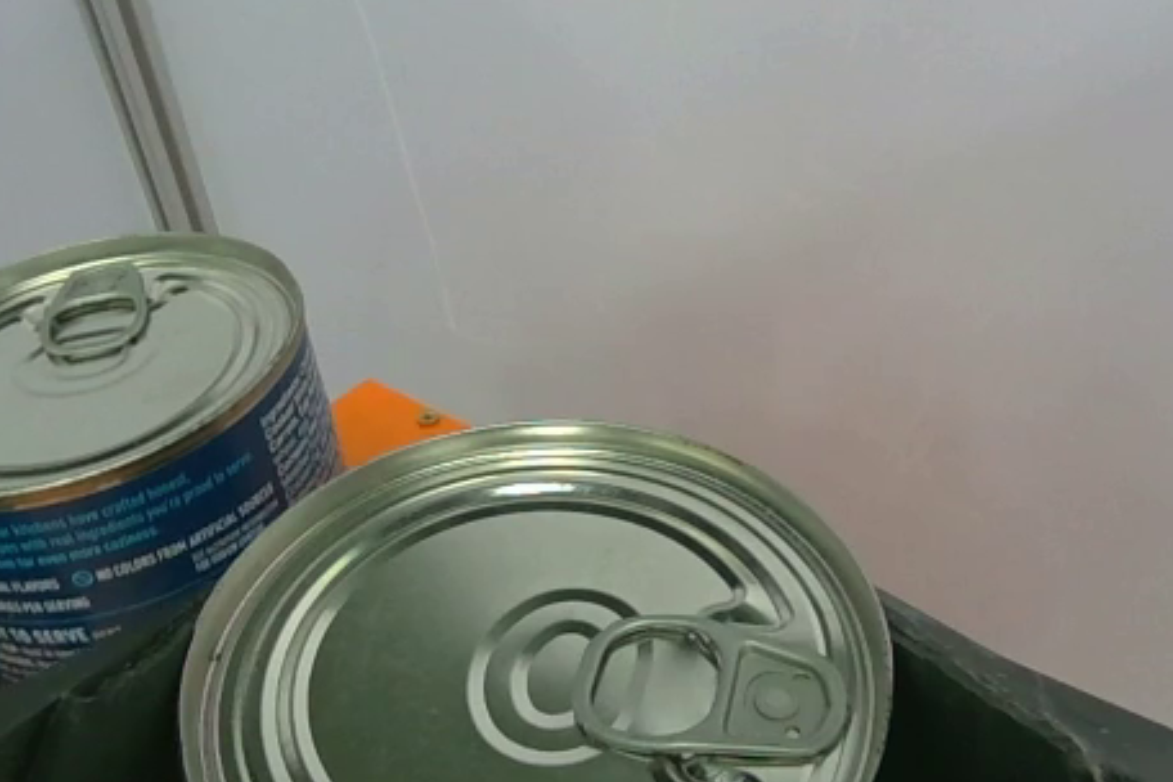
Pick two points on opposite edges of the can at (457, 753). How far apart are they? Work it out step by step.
Physical size ≈ 7.2 cm
Opposite edges: (186, 753), (878, 753)
Apparent size = 878 − 186 = 692 px
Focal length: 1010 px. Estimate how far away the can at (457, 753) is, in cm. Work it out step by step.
Distance from the camera = focal length × physical size ÷ apparent size = 1010 × 7.2 ÷ 692 = 10.5 cm
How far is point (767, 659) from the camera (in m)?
0.112
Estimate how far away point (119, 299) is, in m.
0.202
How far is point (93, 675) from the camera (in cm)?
10.5
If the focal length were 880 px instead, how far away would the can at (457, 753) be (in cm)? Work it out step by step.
Distance from the camera = focal length × physical size ÷ apparent size = 880 × 7.2 ÷ 692 = 9.2 cm
